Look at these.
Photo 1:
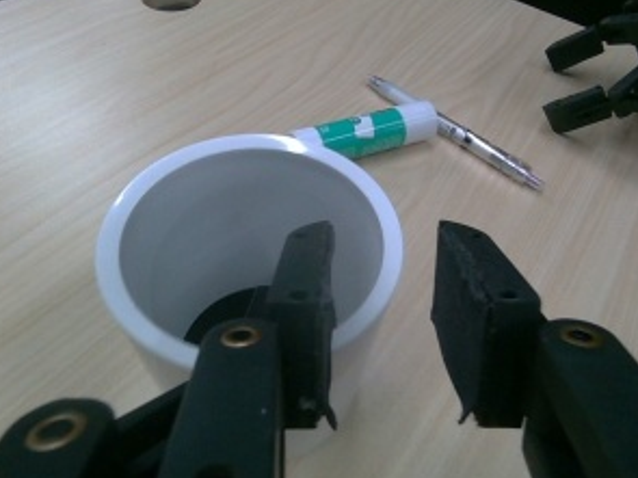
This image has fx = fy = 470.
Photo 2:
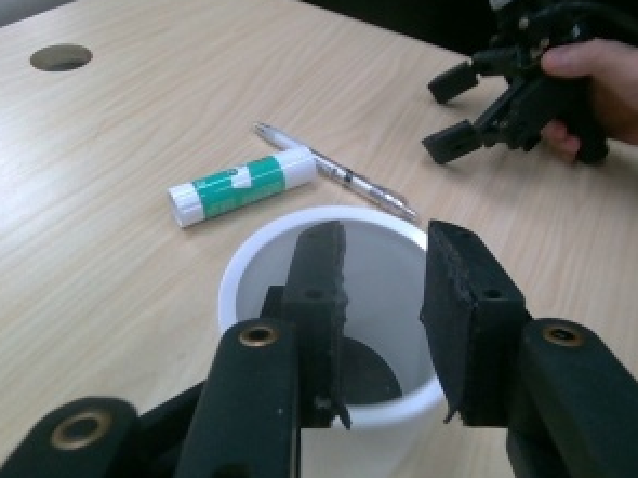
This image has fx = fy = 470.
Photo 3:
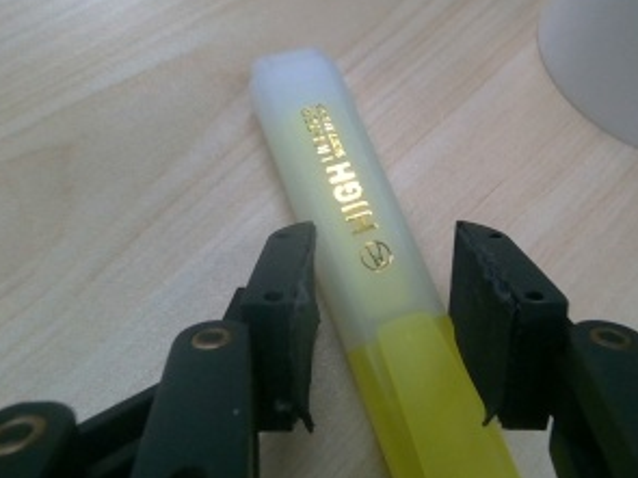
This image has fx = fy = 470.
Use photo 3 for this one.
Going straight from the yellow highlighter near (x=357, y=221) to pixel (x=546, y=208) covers 2.7 inches.
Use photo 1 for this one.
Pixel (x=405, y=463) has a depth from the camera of 7.6 inches.
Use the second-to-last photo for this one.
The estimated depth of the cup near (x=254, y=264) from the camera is 6.8 inches.
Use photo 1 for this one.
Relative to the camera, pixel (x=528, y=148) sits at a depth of 12.7 inches.
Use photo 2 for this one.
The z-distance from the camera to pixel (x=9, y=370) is 9.2 inches.
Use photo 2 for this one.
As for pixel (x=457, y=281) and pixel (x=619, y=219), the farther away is pixel (x=619, y=219).
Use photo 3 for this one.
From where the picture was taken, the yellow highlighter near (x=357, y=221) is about 3.9 inches away.
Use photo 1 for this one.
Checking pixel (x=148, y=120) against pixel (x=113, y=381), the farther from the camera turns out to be pixel (x=148, y=120).
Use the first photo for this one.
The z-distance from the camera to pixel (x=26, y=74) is 13.1 inches.
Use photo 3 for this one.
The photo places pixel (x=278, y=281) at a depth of 3.0 inches.
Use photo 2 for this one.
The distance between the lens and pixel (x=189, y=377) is 9.4 inches.
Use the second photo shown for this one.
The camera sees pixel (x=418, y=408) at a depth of 5.2 inches.
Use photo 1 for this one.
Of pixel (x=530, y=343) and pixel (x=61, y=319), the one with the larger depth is pixel (x=61, y=319).
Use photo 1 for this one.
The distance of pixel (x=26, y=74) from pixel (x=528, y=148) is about 14.0 inches.
